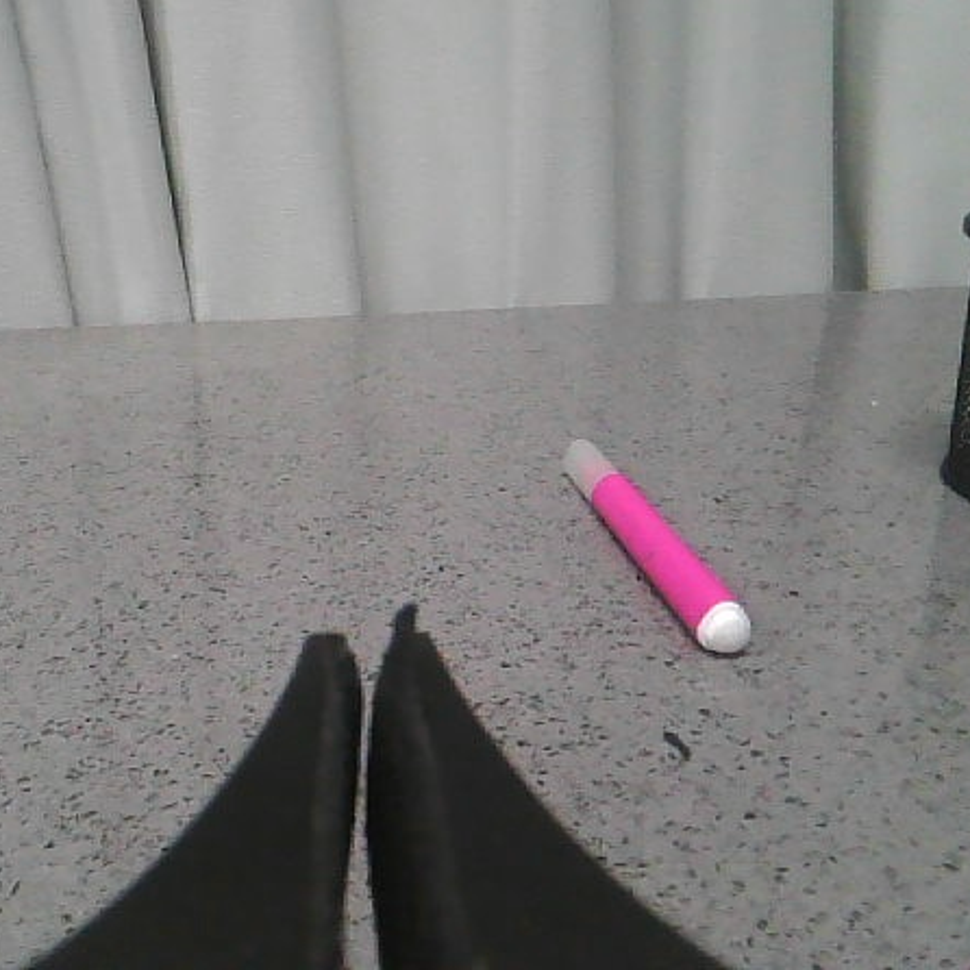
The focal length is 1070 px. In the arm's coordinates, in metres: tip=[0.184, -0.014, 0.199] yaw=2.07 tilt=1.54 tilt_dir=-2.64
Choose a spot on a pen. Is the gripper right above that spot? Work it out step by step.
Pen: pixel (694, 590)
Where the gripper would land: below the image
Gap right in the image ≈ 0.094 m
Gap up in the image ≈ 0.170 m
Image right, in the arm's axes = (cos(yaw), sin(yaw)) = (cos(2.07), sin(2.07)) = (-0.479, 0.878)
Image up, in the arm's axes = (-sin(yaw), cos(yaw)) = (-0.878, -0.479)
Move = gap right * image right + gap up * image up = 0.094 * (-0.479, 0.878) + 0.170 * (-0.878, -0.479) = (-0.194, 0.001) m
Goal = tip + move = (0.184, -0.014) + (-0.194, 0.001) = (-0.010, -0.013) m
Length of the move = sqrt((-0.194)^2 + 0.001^2) = 0.194 m
Lined up (within 0.02 m)? 0.194 >= 0.02, so no
